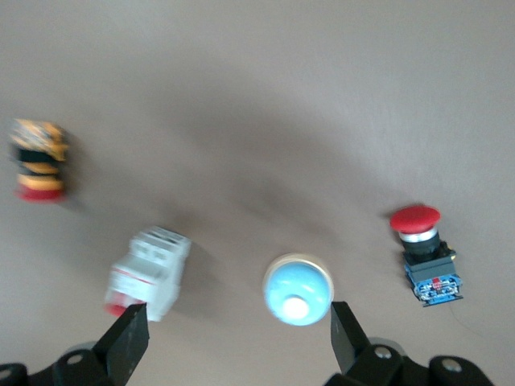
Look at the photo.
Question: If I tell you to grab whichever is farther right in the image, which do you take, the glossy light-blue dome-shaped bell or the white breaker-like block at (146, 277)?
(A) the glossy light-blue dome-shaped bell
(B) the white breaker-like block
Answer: A

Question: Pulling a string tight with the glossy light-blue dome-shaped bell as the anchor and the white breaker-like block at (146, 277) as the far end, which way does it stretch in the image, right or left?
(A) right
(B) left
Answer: B

